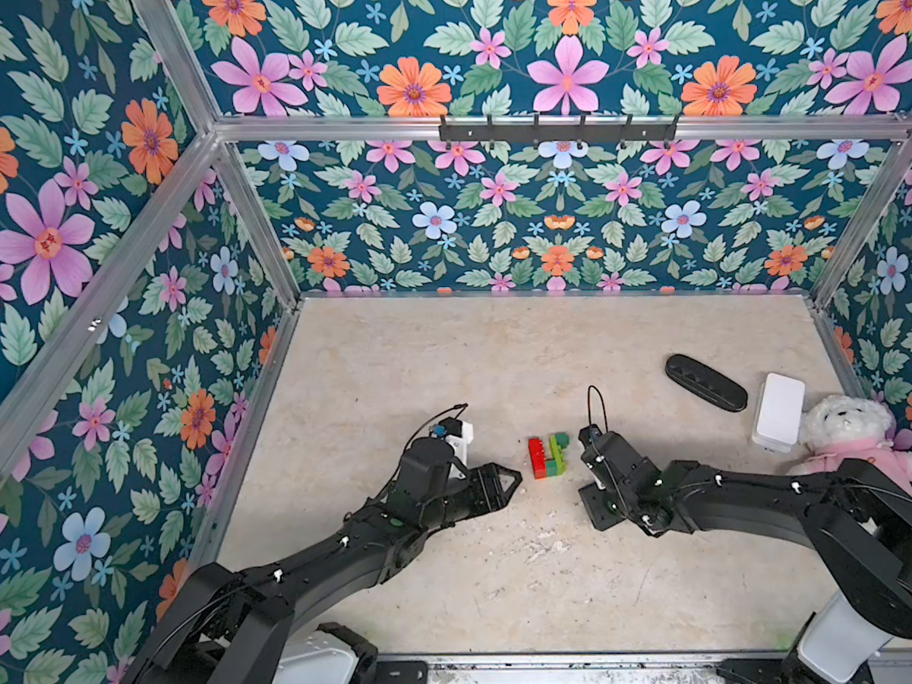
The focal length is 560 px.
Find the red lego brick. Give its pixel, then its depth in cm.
(537, 454), 95.5 cm
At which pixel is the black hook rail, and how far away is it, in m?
(490, 133), 0.937 m
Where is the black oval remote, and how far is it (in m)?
(692, 376), 1.045 m
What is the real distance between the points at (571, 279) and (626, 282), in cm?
12.2
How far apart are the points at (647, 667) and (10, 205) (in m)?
0.966
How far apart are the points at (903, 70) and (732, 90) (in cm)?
26.2
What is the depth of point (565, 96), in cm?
92.2
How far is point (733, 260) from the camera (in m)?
1.198
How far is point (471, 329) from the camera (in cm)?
116.9
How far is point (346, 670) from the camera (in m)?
0.627
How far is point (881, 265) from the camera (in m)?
1.077
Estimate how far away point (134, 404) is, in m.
0.803
